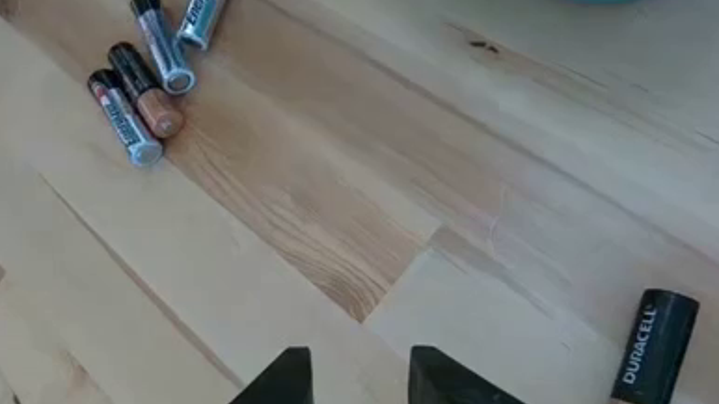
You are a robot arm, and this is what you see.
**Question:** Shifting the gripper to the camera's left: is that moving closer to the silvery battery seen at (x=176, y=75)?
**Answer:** yes

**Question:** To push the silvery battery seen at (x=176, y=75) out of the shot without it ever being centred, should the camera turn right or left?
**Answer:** right

